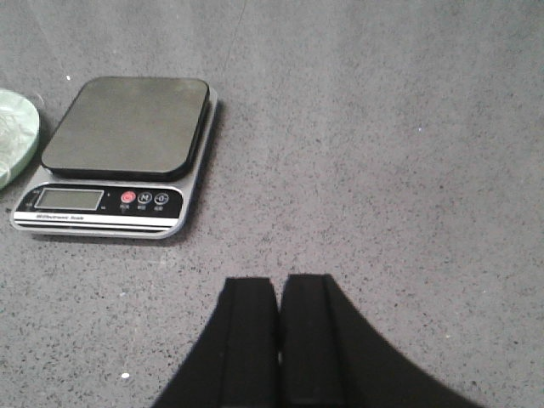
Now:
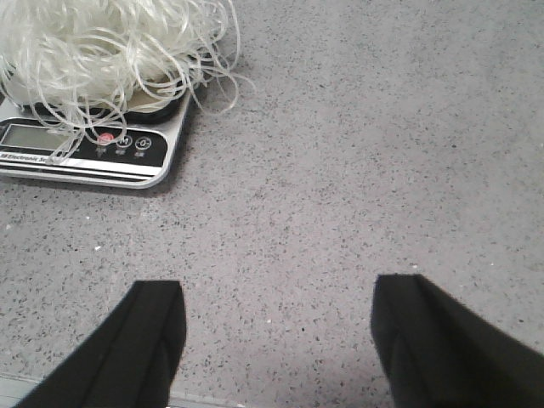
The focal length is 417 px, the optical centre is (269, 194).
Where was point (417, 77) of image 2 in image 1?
[403, 128]
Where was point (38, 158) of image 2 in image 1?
[69, 217]
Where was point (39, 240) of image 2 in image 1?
[69, 290]
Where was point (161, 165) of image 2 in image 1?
[177, 216]
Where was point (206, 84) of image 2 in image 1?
[215, 145]
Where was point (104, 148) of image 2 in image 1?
[127, 204]
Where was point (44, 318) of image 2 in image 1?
[75, 360]
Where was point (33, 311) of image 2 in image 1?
[65, 354]
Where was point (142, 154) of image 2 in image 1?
[161, 208]
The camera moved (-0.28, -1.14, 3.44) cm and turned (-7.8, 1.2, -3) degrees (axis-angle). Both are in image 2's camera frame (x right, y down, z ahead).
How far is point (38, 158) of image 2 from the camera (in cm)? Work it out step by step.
Match in image 1: (69, 217)
Lens distortion: small
Corrected for the turn = (69, 217) rotated by (7.8, -1.2, 3) degrees = (58, 149)
Parallax in x = 58 - 38 = 20 px
Pixels from centre = 58 - 269 = -211 px
Depth = (focal length * move right - pixels from centre * move ahead) / parallax = (417 * (-0.28) - (-211) * 3.44) / 20 = (-116.76 - (-725.84)) / 20 = 609.08 / 20 = 30.5 cm
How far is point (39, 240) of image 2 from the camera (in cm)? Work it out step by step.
Match in image 1: (69, 290)
Lens distortion: small
Corrected for the turn = (69, 290) rotated by (7.8, -1.2, 3) degrees = (59, 222)
Parallax in x = 59 - 39 = 20 px
Pixels from centre = 59 - 269 = -210 px
Depth = (focal length * move right - pixels from centre * move ahead) / parallax = (417 * (-0.28) - (-210) * 3.44) / 20 = (-116.76 - (-722.4)) / 20 = 605.64 / 20 = 30.3 cm
